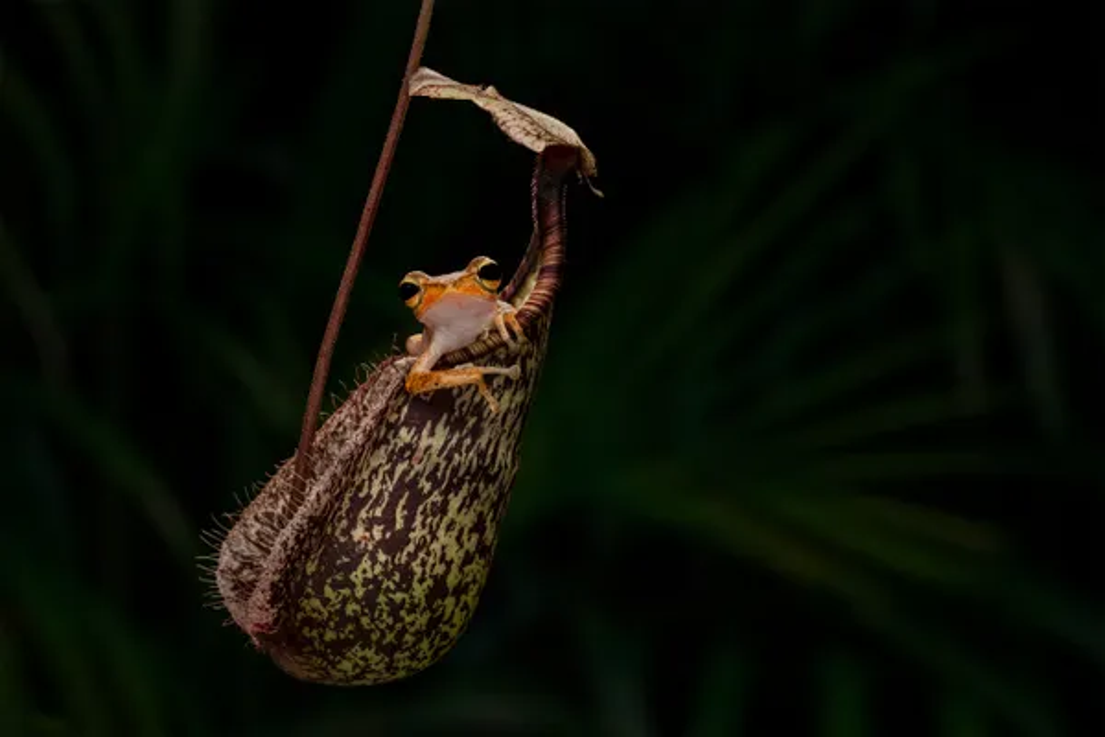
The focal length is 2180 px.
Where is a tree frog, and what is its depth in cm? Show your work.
Position in the image: (457, 325)
Endpoints: (448, 387), (474, 258)
Apparent size = sqrt((474 - 448)^2 + (387 - 258)^2) = 132 px
Actual size: about 2.3 cm
Distance = focal length * actual size / apparent size = 2180 * 2.3 / 132 = 38.0 cm
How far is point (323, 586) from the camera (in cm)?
38.8
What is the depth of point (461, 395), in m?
0.391
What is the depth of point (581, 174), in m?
0.384
